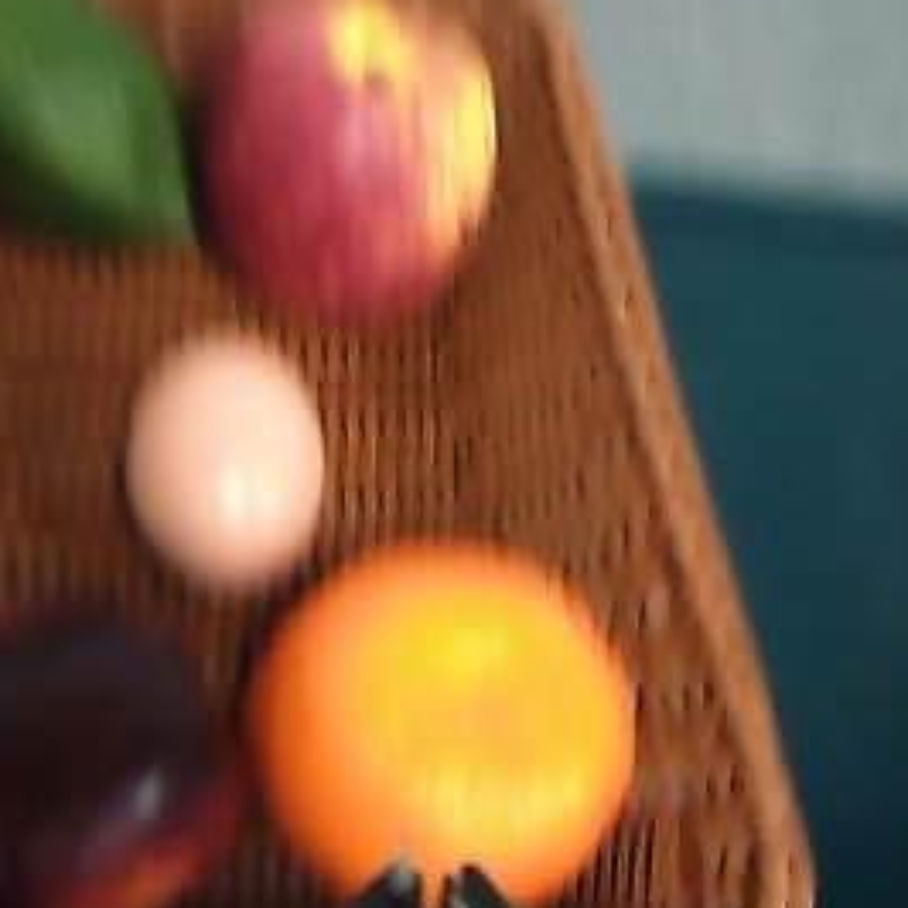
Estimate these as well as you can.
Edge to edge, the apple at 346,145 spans 7 centimeters.
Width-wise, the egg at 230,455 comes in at 4 centimeters.
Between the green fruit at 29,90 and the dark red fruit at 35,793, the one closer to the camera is the dark red fruit.
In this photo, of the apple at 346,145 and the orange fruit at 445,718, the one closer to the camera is the orange fruit.
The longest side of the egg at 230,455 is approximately 6 centimeters.
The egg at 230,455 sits 33 centimeters from the camera.
